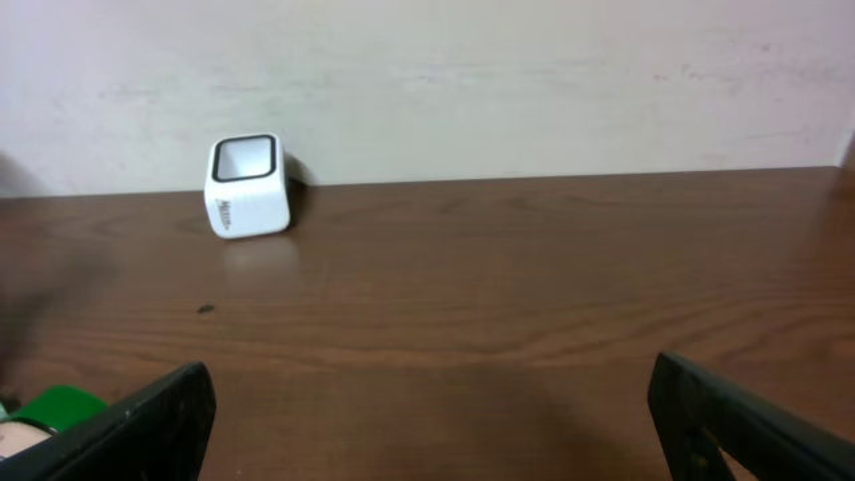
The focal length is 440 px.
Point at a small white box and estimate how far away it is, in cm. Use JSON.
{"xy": [247, 181], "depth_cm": 47.2}
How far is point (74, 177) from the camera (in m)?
0.621
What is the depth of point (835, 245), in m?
0.421
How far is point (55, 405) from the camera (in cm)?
23.2
